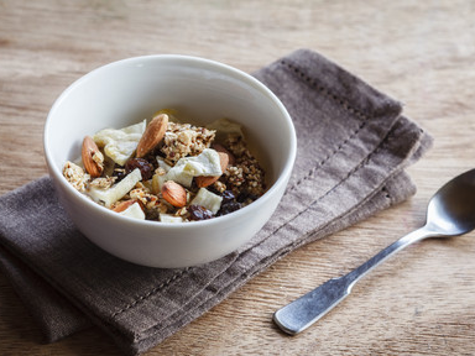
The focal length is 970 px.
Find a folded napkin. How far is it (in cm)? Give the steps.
Pixel: (176, 298)
Opposite edges: (24, 298), (413, 124)
Apparent size = √((413 − 24)² + (298 − 124)²) = 426 px
Actual size ≈ 20.2 cm
Distance from the camera = focal length × actual size / apparent size = 970 × 20.2 / 426 = 46.0 cm
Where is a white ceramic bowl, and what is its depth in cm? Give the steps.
Pixel: (139, 104)
Opposite edges: (45, 139), (292, 161)
Apparent size = √((292 − 45)² + (161 − 139)²) = 248 px
Actual size ≈ 11.7 cm
Distance from the camera = focal length × actual size / apparent size = 970 × 11.7 / 248 = 45.8 cm
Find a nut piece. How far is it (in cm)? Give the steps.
Pixel: (152, 135)
Opposite edges: (139, 156), (165, 114)
Apparent size = √((165 − 139)² + (156 − 114)²) = 49 px
Actual size ≈ 2.3 cm
Distance from the camera = focal length × actual size / apparent size = 970 × 2.3 / 49 = 45.5 cm
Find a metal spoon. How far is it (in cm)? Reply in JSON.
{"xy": [439, 221], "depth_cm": 48.5}
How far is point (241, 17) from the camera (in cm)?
61.3
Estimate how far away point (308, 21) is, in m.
0.62
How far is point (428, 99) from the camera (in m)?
0.56
